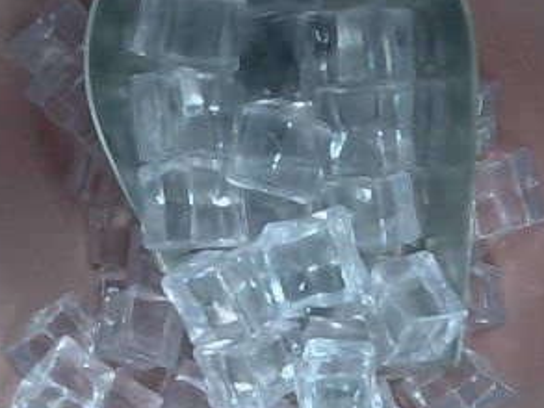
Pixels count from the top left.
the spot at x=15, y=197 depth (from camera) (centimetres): 27.5
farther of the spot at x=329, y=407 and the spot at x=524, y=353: spot at x=524, y=353
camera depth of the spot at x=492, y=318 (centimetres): 28.2
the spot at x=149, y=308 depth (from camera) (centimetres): 26.2
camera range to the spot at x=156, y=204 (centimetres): 23.4
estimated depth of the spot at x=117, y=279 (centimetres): 28.5
